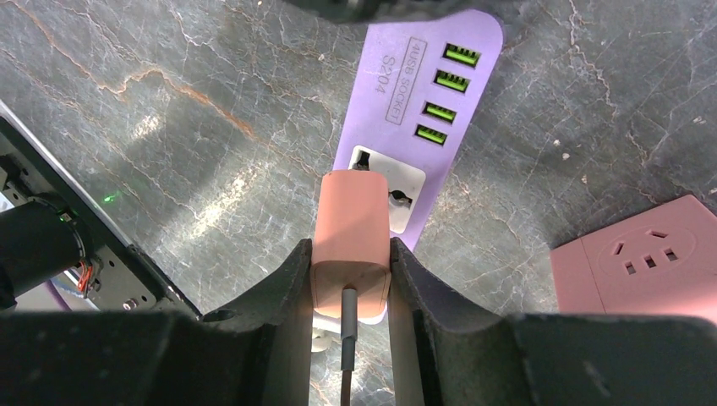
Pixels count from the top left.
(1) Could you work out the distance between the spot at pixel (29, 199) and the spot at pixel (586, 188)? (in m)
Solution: roughly 0.399 m
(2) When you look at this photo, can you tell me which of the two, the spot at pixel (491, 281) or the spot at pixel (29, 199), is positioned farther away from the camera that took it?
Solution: My answer is the spot at pixel (29, 199).
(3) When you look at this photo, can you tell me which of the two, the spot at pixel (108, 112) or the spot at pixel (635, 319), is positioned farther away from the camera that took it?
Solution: My answer is the spot at pixel (108, 112).
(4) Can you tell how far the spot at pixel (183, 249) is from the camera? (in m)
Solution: It's roughly 0.282 m from the lens.
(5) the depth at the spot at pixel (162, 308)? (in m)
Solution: Looks like 0.324 m.
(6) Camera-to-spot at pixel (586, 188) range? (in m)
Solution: Close to 0.161 m.
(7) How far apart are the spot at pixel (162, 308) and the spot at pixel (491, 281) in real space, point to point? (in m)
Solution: They're about 0.281 m apart.
